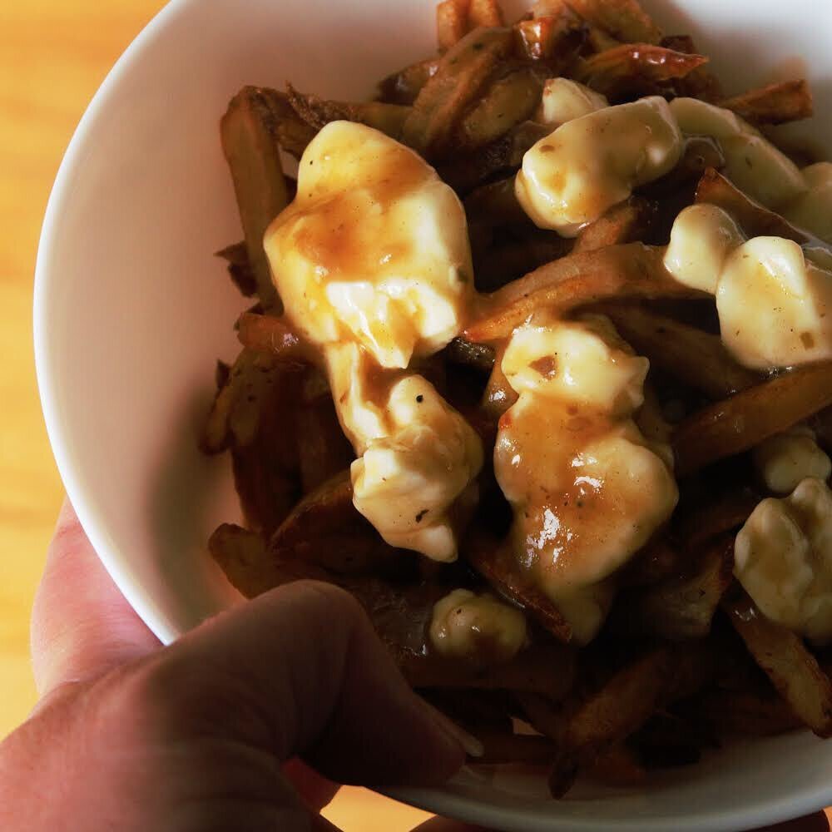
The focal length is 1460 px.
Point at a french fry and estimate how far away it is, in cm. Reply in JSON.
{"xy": [577, 288], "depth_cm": 25.1}
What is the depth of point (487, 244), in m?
0.278
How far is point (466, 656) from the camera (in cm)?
24.7
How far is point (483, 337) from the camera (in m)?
0.257
